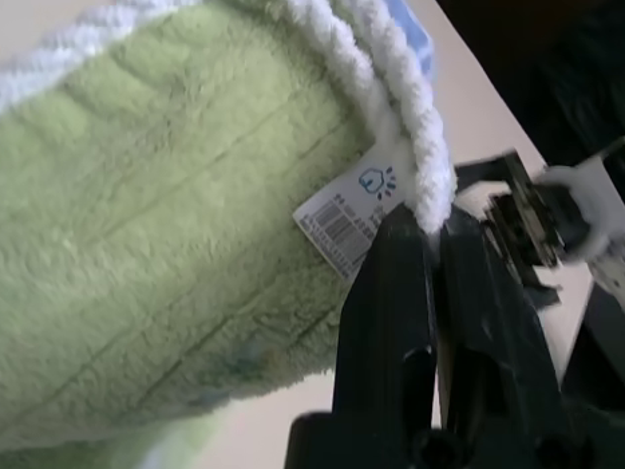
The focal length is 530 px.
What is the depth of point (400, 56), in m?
0.11
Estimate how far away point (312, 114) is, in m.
0.12
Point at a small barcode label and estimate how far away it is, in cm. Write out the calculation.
Position in the image: (353, 212)
Edges: (317, 250), (396, 184)
Size in the image = sqrt((396 - 317)^2 + (250 - 184)^2) = 103 px
True size: about 2.4 cm
Distance = focal length * true size / size in the image = 530 * 2.4 / 103 = 12.3 cm
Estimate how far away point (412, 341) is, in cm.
7.4
